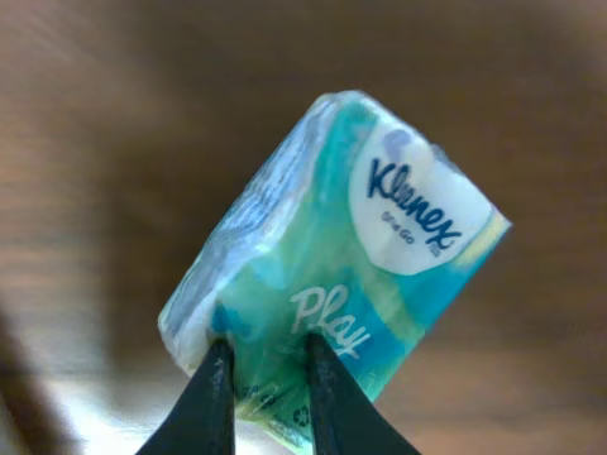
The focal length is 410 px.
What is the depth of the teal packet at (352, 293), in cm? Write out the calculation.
Physical size: about 5.2 cm
Edge pixels: (235, 201), (416, 343)
Size in the image = sqrt((416 - 235)^2 + (343 - 201)^2) = 230 px
Depth = focal length * physical size / size in the image = 410 * 5.2 / 230 = 9.3 cm
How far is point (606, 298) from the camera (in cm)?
13.2
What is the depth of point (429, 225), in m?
0.086
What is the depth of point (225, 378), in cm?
8.0
